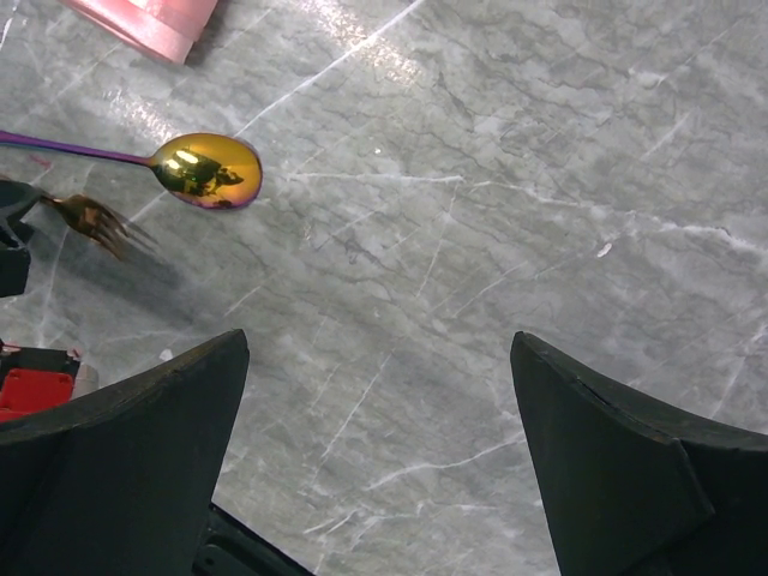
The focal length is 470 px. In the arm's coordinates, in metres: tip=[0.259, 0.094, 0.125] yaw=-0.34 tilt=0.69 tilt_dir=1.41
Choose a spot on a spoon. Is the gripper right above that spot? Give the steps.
Spoon: at (211, 171)
Spot straight below the gripper: (416, 278)
Offset right in the picture ≈ -0.108 m
Offset up in the picture ≈ 0.058 m
Picture right, in the arm's axes = (cos(yaw), sin(yaw)) = (cos(-0.34), sin(-0.34)) = (0.943, -0.333)
Picture up, in the arm's axes = (-sin(yaw), cos(yaw)) = (0.333, 0.943)
Move = offset right × picture right + offset up × picture up = -0.108 × (0.943, -0.333) + 0.058 × (0.333, 0.943) = (-0.083, 0.091) m
New position = tip + move = (0.259, 0.094) + (-0.083, 0.091) = (0.176, 0.185) m
Length of the move = √((-0.083)² + 0.091²) = 0.123 m
Lined up (within 0.02 m)? 0.123 ≥ 0.02, so no
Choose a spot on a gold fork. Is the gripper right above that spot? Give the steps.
Gold fork: at (84, 215)
Spot straight below the gripper: (416, 278)
Offset right in the picture ≈ -0.200 m
Offset up in the picture ≈ 0.034 m
Picture right, in the arm's axes = (cos(yaw), sin(yaw)) = (cos(-0.34), sin(-0.34)) = (0.943, -0.333)
Picture up, in the arm's axes = (-sin(yaw), cos(yaw)) = (0.333, 0.943)
Move = offset right × picture right + offset up × picture up = -0.200 × (0.943, -0.333) + 0.034 × (0.333, 0.943) = (-0.177, 0.099) m
New position = tip + move = (0.259, 0.094) + (-0.177, 0.099) = (0.082, 0.193) m
Length of the move = √((-0.177)² + 0.099²) = 0.203 m
Lined up (within 0.02 m)? 0.203 ≥ 0.02, so no
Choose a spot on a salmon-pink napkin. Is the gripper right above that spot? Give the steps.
Salmon-pink napkin: at (163, 29)
Spot straight below the gripper: (416, 278)
Offset right in the picture ≈ -0.122 m
Offset up in the picture ≈ 0.126 m
Picture right, in the arm's axes = (cos(yaw), sin(yaw)) = (cos(-0.34), sin(-0.34)) = (0.943, -0.333)
Picture up, in the arm's axes = (-sin(yaw), cos(yaw)) = (0.333, 0.943)
Move = offset right × picture right + offset up × picture up = -0.122 × (0.943, -0.333) + 0.126 × (0.333, 0.943) = (-0.073, 0.159) m
New position = tip + move = (0.259, 0.094) + (-0.073, 0.159) = (0.186, 0.253) m
Length of the move = √((-0.073)² + 0.159²) = 0.175 m
Lined up (within 0.02 m)? 0.175 ≥ 0.02, so no
